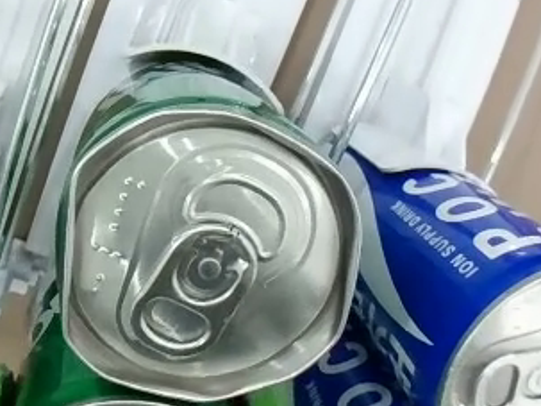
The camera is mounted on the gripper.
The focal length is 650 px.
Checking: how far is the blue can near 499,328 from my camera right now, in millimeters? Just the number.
118
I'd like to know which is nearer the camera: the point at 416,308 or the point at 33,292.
point at 416,308
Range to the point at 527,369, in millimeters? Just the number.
120
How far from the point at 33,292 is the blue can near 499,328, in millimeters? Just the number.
183
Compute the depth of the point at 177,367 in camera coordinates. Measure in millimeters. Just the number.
105
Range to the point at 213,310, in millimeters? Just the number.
103
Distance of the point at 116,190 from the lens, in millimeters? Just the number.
96
